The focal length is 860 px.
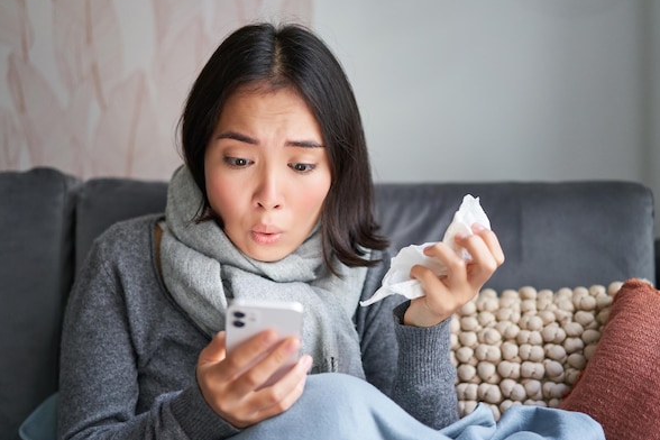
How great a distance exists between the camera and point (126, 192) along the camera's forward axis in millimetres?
1699

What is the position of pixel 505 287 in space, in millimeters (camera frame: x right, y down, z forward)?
(330, 128, 1624)

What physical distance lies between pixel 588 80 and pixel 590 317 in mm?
705

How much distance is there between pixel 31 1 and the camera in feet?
6.62

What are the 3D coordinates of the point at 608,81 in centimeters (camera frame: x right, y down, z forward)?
(63, -31, 196)

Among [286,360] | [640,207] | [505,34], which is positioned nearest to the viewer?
[286,360]

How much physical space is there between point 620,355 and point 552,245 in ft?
1.22

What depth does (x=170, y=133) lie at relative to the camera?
80.3 inches

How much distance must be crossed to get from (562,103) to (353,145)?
811mm

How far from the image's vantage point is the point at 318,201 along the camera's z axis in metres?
1.32

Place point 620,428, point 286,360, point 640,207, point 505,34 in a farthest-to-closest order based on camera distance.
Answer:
point 505,34
point 640,207
point 620,428
point 286,360

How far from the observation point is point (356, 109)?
1374mm

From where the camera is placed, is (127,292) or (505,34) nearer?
(127,292)

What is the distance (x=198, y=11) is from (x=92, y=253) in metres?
0.80

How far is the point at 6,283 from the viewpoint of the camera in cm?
161

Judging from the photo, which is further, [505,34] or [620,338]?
[505,34]

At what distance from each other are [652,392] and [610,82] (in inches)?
36.4

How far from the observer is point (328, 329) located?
133 centimetres

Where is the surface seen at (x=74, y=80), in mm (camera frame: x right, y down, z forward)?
(-602, -329, 2039)

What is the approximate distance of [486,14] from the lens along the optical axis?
6.43ft

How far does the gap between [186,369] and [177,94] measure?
0.87 m

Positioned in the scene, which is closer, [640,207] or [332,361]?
[332,361]

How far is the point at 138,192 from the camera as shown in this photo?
5.57 ft
